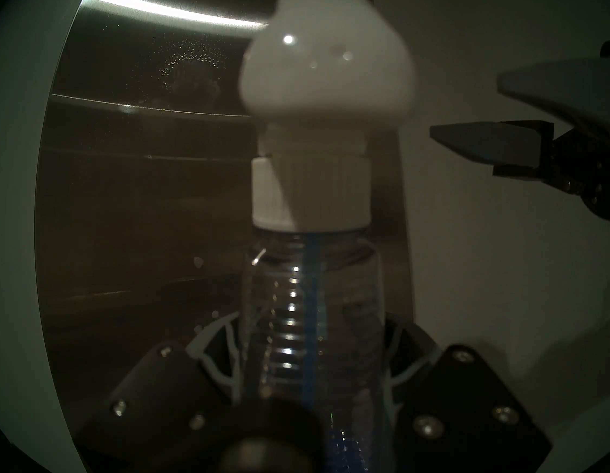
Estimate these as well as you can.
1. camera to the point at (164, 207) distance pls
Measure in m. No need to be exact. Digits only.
0.18
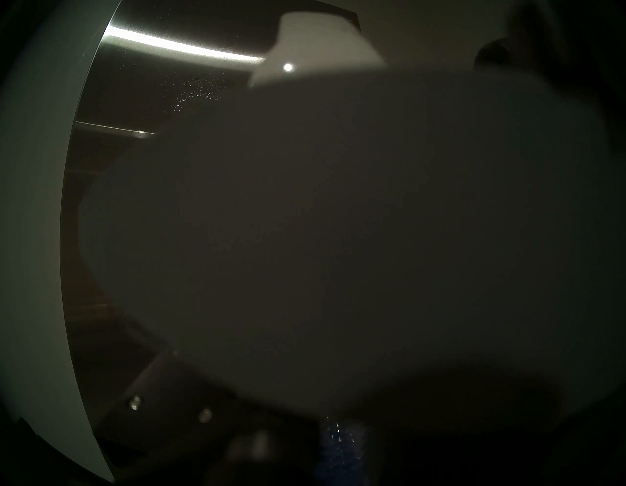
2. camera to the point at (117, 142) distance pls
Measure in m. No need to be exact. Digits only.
0.16
